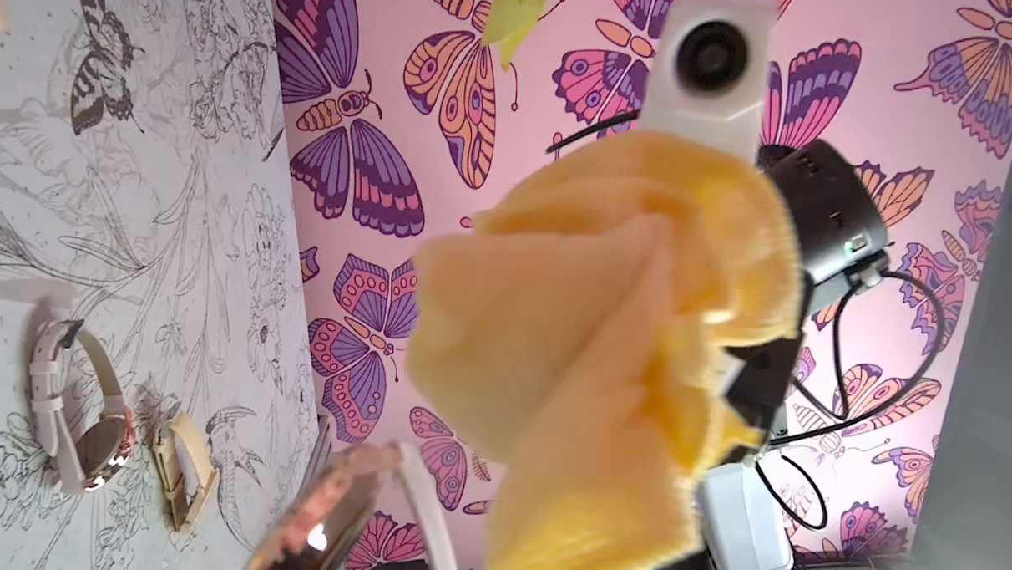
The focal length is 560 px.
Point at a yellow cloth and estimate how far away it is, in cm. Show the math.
Pixel: (631, 264)
Edges: (554, 162), (685, 553)
Span in the image = sqrt((685 - 554)**2 + (553 - 162)**2) = 412 px
True span ~ 9.2 cm
Distance = focal length * true span / span in the image = 560 * 9.2 / 412 = 12.5 cm
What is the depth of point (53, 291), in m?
0.24
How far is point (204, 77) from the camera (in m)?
0.42
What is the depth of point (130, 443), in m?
0.25
